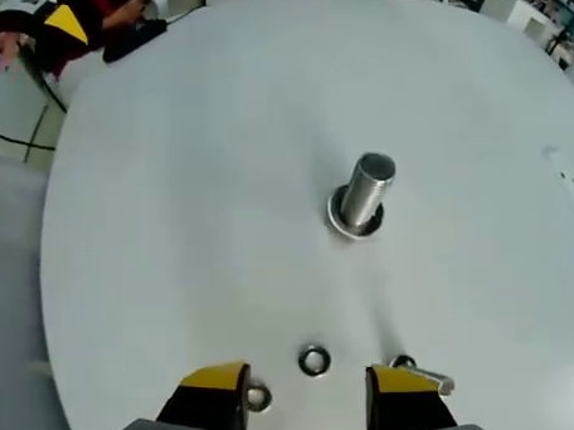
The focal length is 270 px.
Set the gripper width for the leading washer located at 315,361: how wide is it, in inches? 0.8 in
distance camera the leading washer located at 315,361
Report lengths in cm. 15.1 cm
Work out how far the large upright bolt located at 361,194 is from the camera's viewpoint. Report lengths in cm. 12.4 cm
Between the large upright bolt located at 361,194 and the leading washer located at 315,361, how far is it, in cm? 9.9 cm
